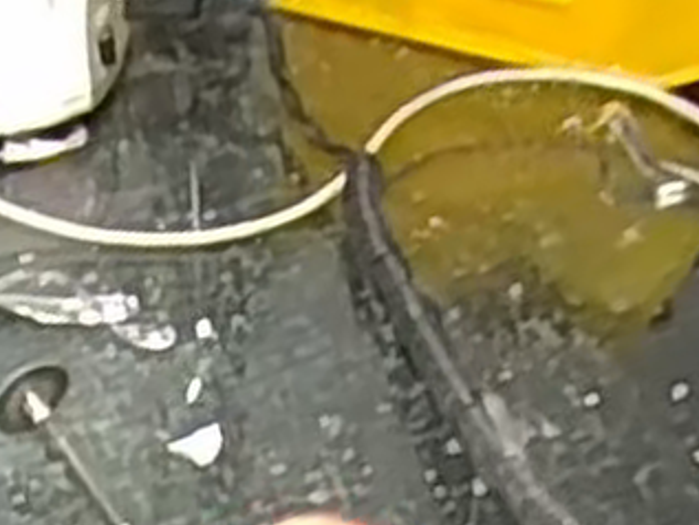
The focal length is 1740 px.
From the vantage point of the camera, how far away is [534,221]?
1.658ft

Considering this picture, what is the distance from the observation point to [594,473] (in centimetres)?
40.5

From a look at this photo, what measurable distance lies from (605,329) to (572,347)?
12mm

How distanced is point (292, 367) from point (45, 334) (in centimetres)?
6.4

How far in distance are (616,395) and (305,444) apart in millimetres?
80

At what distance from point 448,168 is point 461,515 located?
167 millimetres

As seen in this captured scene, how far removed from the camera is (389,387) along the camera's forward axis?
43.0cm

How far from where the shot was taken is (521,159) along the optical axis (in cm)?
54.4

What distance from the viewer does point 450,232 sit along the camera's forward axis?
498 millimetres

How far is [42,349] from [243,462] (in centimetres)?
7.0

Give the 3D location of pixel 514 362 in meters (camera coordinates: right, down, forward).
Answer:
(0.041, 0.025, 0.442)

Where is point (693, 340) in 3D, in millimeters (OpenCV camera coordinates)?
(88, 20, 456)

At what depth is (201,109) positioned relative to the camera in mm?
562

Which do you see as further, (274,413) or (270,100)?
(270,100)

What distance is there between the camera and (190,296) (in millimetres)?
460

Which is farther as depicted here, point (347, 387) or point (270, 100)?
point (270, 100)

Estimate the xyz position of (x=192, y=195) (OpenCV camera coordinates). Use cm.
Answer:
(-4.6, -2.0, 51.4)

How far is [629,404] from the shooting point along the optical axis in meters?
0.428

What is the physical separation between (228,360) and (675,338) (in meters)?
0.115

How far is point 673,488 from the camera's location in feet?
1.317

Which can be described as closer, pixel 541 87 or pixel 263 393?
pixel 263 393
